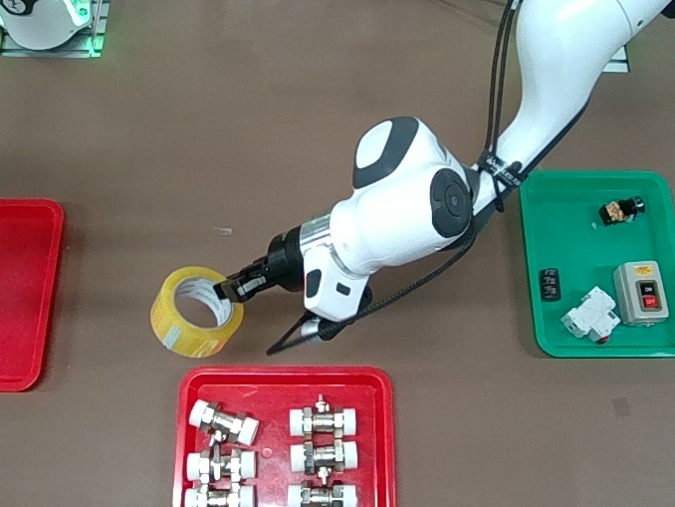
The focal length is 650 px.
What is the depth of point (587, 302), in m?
1.078
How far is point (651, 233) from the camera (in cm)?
114.1
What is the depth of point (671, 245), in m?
1.117
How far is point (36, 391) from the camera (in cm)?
104.9
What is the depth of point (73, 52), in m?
1.285
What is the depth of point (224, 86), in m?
1.246
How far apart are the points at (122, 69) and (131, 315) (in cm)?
49.9
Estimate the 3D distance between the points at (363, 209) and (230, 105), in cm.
65.2
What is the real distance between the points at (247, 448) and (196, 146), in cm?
55.7
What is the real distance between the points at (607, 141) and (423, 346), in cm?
52.5
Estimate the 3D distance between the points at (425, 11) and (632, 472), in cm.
92.3
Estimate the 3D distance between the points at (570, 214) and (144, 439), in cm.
82.6
